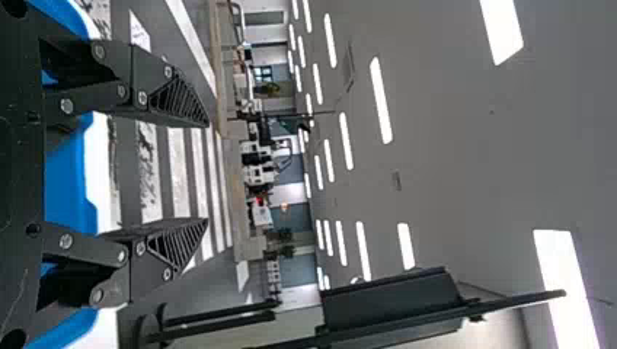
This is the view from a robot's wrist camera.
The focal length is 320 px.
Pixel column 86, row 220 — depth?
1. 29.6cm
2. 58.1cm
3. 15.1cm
1.
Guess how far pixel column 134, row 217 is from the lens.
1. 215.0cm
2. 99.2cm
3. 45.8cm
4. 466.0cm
1.
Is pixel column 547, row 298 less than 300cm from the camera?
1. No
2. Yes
2.
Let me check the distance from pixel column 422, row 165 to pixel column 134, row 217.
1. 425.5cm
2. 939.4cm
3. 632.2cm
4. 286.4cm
4.
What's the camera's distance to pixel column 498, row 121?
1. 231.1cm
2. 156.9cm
1.
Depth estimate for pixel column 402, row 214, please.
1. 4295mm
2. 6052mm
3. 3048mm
1.
